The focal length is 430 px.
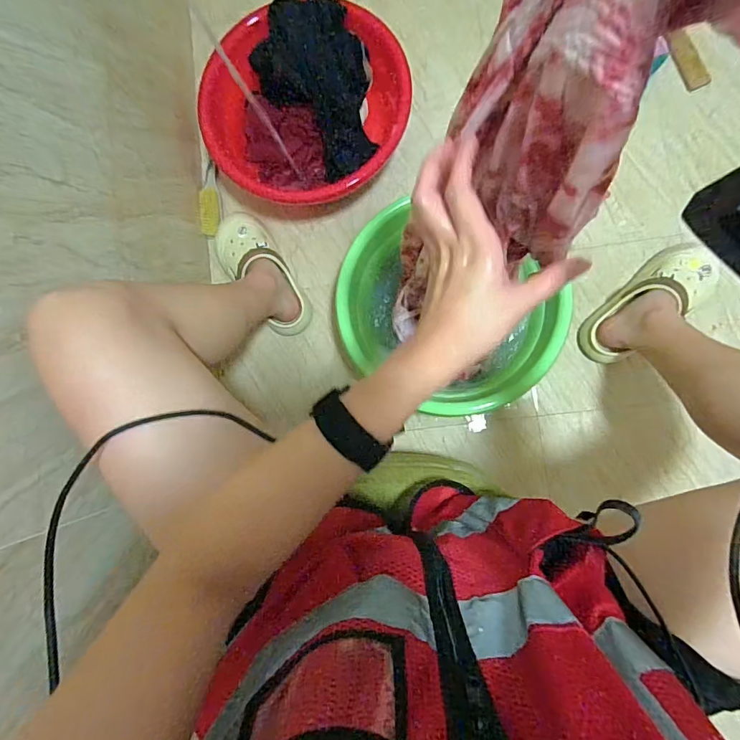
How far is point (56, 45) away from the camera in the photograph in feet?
1.666

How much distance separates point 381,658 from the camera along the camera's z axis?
0.785 ft

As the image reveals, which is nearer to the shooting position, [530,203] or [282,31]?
[530,203]

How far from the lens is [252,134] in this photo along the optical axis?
0.786 m

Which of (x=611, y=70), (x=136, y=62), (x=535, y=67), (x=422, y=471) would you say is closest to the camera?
(x=611, y=70)

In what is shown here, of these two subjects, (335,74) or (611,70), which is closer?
(611,70)

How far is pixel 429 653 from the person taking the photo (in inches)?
10.30

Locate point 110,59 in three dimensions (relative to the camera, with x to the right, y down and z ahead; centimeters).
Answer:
(-37.4, -44.7, 62.1)

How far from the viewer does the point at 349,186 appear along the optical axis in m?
0.829

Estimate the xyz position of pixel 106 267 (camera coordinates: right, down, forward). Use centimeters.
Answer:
(-32.9, -12.8, 53.8)

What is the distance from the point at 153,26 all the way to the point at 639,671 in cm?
106.3

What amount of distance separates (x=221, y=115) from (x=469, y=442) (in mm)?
730

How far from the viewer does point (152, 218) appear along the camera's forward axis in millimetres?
667

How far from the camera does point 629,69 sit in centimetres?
19.5

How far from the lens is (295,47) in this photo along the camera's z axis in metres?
0.716

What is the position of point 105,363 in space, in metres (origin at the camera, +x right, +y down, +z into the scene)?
(-0.220, -0.005, 0.359)

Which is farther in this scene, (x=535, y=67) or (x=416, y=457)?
(x=416, y=457)

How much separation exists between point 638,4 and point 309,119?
0.700 metres

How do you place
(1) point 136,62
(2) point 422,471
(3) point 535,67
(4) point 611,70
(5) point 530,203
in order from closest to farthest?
(4) point 611,70 → (3) point 535,67 → (5) point 530,203 → (2) point 422,471 → (1) point 136,62

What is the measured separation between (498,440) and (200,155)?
0.801m

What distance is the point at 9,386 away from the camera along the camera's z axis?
405mm

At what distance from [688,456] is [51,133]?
3.340ft

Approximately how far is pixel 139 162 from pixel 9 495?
0.510 m
